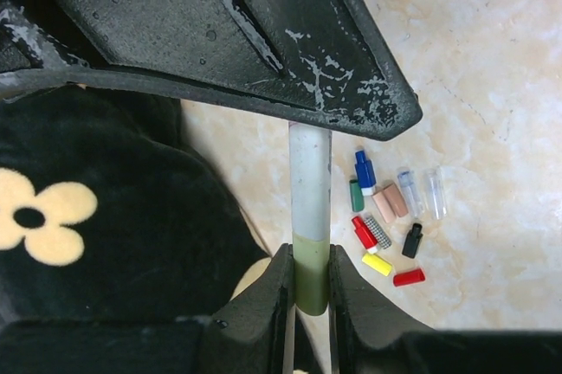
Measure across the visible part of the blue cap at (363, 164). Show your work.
Real size ≈ 3.5 cm
Opposite edges: (360, 150), (368, 187)
Size in pixels = √((368 − 360)² + (187 − 150)²) = 38 px
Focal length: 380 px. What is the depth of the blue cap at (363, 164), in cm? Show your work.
Distance = focal length × real size / size in pixels = 380 × 3.5 / 38 = 35.0 cm
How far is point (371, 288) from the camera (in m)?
0.097
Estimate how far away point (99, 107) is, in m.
0.356
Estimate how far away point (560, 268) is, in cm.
29.8
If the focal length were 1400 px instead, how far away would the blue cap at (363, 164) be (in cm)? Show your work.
Distance = focal length × real size / size in pixels = 1400 × 3.5 / 38 = 128.9 cm
